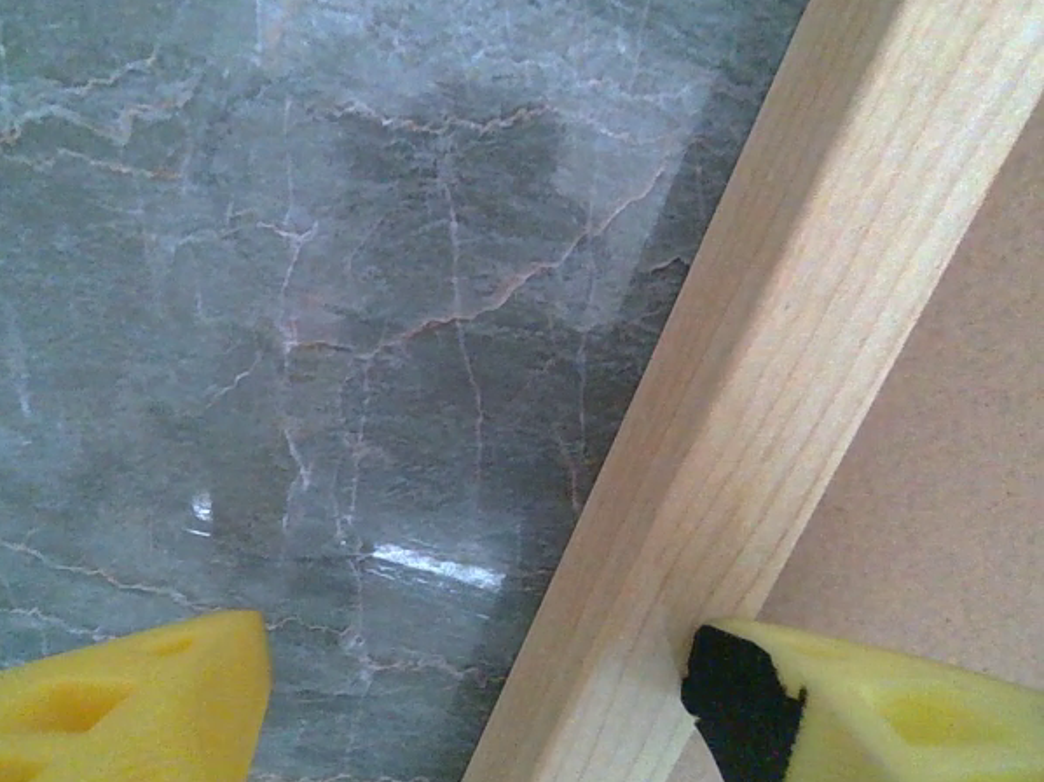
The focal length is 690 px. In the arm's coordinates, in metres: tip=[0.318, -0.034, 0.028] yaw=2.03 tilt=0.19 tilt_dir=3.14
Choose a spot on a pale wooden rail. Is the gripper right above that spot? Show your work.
Pale wooden rail: pixel (901, 98)
Going straight down, the gripper lands at: (476, 568)
Offset right in the picture ~ 0.046 m
Offset up in the picture ~ 0.068 m
Picture right, in the arm's axes = (cos(yaw), sin(yaw)) = (cos(2.03), sin(2.03)) = (-0.443, 0.896)
Picture up, in the arm's axes = (-sin(yaw), cos(yaw)) = (-0.896, -0.443)
Move = offset right * picture right + offset up * picture up = 0.046 * (-0.443, 0.896) + 0.068 * (-0.896, -0.443) = (-0.081, 0.011) m
Target = tip + move = (0.318, -0.034) + (-0.081, 0.011) = (0.237, -0.023) m
Length of the move = sqrt((-0.081)**2 + 0.011**2) = 0.082 m
Lined up (within 0.02 m)? 0.082 >= 0.02, so no
